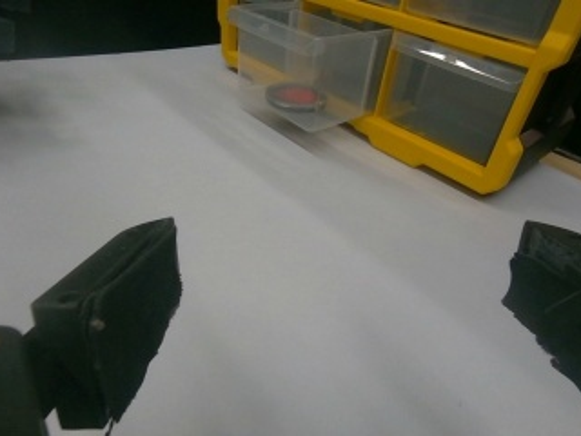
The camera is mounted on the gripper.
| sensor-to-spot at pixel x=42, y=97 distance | 409 millimeters |
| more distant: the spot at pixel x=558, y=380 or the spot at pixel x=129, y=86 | the spot at pixel x=129, y=86 |
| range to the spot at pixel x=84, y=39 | 529 millimeters |
